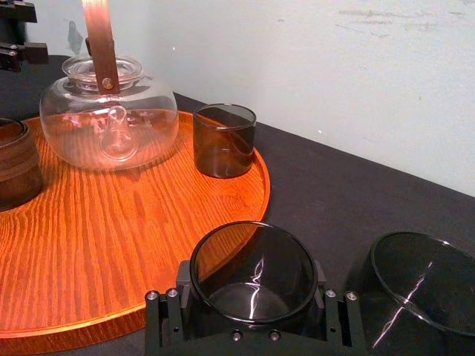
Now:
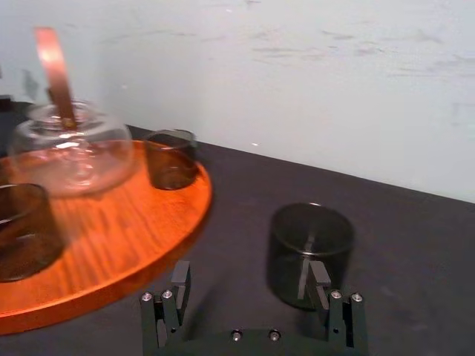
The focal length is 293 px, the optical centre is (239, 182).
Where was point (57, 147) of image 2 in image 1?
[93, 111]
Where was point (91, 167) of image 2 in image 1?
[129, 138]
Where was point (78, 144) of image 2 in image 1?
[117, 110]
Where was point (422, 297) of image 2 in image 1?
out of view
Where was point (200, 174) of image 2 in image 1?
[256, 163]
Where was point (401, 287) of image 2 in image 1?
out of view
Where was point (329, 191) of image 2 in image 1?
[416, 205]
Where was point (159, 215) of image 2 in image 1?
[205, 210]
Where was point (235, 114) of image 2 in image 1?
[301, 92]
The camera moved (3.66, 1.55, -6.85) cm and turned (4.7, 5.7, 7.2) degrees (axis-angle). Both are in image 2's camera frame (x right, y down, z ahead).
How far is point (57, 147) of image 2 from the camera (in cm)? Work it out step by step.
Match in image 1: (93, 111)
Lens distortion: small
Without the rotation = (93, 111) rotated by (-4.7, -5.7, -7.2) degrees = (50, 154)
Shift in x = 50 − 57 = -7 px, too small to triangulate
Depth ≈ 32.4 cm
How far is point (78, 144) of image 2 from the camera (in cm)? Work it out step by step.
Match in image 1: (117, 110)
Lens distortion: small
Without the rotation = (117, 110) rotated by (-4.7, -5.7, -7.2) degrees = (76, 150)
Shift in y = 150 − 144 = 6 px, too small to triangulate
Depth ≈ 32.9 cm
